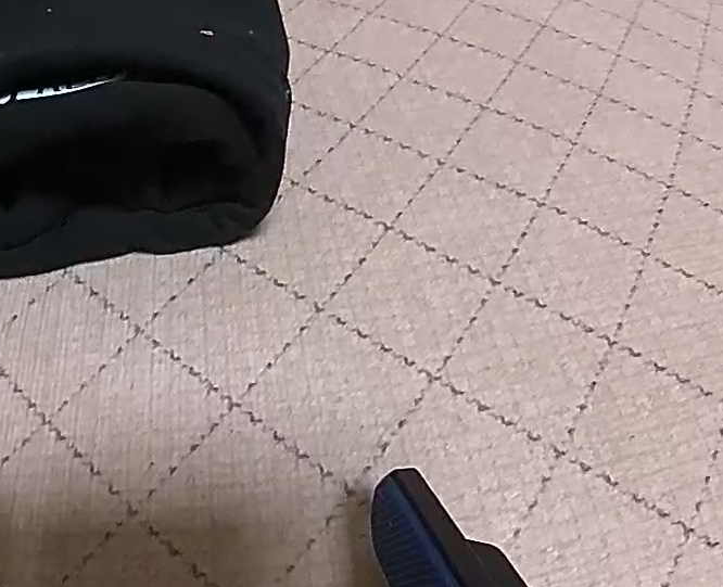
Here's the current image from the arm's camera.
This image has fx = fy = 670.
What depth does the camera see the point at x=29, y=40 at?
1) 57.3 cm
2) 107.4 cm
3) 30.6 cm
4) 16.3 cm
4
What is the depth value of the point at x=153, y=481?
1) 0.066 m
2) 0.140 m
2
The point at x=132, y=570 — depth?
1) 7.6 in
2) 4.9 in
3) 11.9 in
2
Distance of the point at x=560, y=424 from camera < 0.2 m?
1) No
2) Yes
2
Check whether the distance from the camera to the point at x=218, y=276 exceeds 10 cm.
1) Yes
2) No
1
